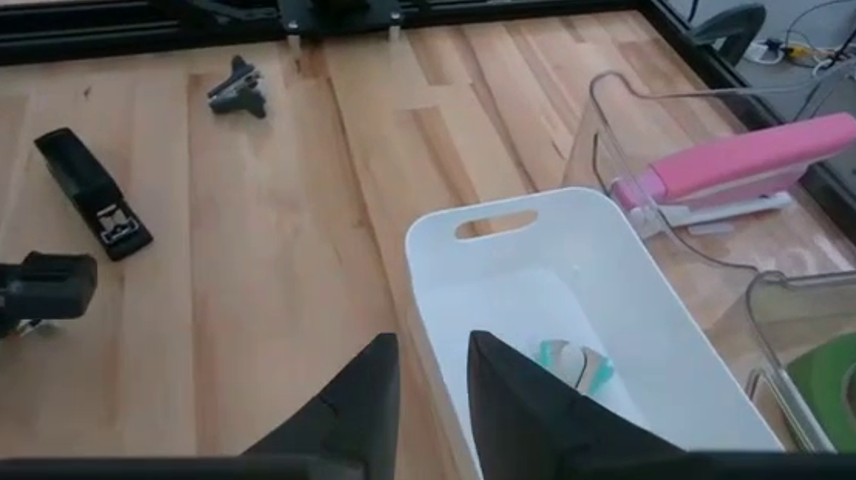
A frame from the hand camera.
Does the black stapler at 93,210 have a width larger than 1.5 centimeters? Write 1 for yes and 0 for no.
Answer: 1
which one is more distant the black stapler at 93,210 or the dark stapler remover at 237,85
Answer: the dark stapler remover
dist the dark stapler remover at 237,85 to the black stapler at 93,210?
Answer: about 7.0 inches
